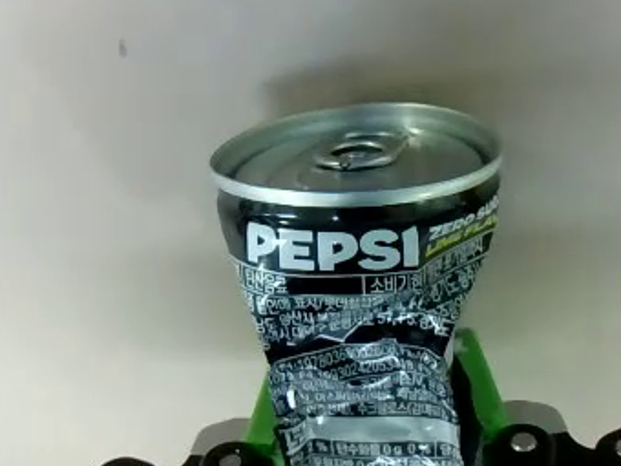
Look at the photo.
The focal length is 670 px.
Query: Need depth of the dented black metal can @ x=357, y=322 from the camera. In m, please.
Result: The depth is 0.117 m.
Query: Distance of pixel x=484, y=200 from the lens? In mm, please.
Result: Depth: 114 mm.
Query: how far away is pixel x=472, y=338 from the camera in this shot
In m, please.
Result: It's 0.142 m away.
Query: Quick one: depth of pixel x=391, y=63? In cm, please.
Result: About 13.5 cm from the camera.
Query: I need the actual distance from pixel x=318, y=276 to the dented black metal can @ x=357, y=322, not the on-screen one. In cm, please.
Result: Straight line: 1.1 cm.
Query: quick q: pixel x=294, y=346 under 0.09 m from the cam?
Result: no
